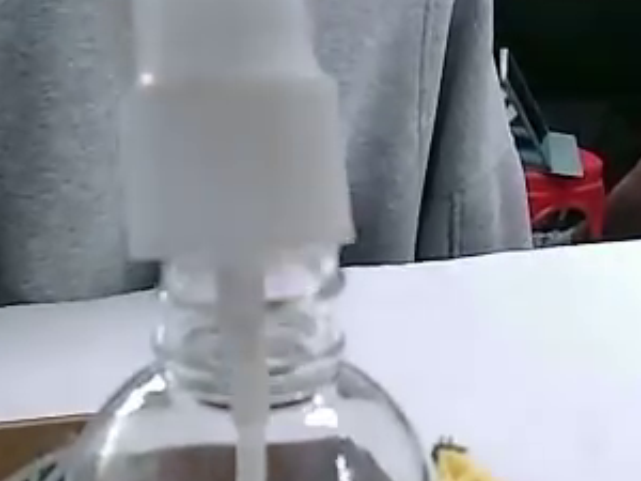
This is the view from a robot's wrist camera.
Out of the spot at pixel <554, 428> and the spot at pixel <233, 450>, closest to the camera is the spot at pixel <233, 450>.
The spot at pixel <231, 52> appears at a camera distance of 0.09 m.
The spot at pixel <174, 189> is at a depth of 0.09 m.
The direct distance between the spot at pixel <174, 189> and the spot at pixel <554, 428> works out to 0.39 m.
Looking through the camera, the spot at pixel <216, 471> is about 0.10 m away.
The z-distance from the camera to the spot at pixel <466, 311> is 0.55 m.
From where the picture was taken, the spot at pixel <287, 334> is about 0.10 m away.
